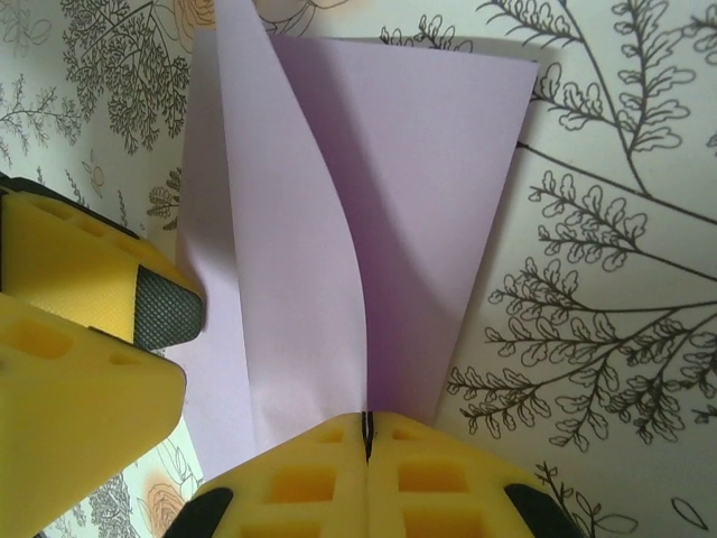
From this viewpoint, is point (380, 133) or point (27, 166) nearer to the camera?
point (380, 133)

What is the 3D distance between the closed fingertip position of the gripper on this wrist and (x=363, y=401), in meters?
0.008

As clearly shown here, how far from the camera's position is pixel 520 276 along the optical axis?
80mm

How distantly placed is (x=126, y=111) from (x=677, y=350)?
0.545 ft

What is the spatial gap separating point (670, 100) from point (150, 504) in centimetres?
21.7

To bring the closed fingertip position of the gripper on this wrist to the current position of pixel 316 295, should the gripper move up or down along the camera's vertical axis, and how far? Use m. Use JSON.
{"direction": "up", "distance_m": 0.029}

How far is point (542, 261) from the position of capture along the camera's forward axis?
77 millimetres

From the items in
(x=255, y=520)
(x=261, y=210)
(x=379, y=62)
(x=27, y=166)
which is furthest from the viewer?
(x=27, y=166)

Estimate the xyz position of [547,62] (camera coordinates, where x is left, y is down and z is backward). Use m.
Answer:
(-0.031, -0.034, -0.072)

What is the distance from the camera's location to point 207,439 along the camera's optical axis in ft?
0.484

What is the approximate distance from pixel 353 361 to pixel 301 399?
2.2 cm

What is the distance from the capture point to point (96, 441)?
78 millimetres

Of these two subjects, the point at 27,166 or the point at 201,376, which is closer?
the point at 201,376

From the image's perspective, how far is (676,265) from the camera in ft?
0.216

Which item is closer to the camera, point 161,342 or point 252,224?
point 252,224

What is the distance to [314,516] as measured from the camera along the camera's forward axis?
5.7cm

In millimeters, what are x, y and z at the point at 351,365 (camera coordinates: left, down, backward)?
(2, 22, -101)

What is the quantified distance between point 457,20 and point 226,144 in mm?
64

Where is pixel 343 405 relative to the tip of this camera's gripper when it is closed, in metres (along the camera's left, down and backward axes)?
(0.006, -0.003, -0.010)

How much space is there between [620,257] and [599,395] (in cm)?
2.4

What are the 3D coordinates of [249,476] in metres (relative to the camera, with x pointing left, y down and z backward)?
(0.017, 0.031, -0.066)

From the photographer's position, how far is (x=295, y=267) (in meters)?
0.105

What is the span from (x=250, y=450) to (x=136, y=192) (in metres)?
0.095

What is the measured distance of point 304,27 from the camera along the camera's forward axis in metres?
0.099

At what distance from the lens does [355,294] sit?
9.7 cm

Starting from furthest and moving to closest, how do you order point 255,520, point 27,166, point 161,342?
point 27,166 → point 161,342 → point 255,520

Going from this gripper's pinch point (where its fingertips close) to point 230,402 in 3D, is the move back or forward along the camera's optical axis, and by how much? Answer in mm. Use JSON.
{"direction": "forward", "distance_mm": 44}
